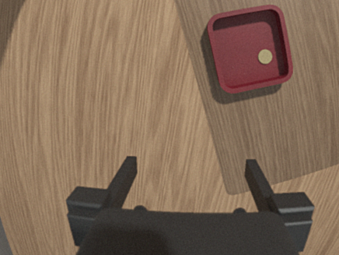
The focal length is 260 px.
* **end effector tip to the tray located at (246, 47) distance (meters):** 0.224
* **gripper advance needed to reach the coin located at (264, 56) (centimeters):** 19.7
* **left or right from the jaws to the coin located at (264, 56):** right
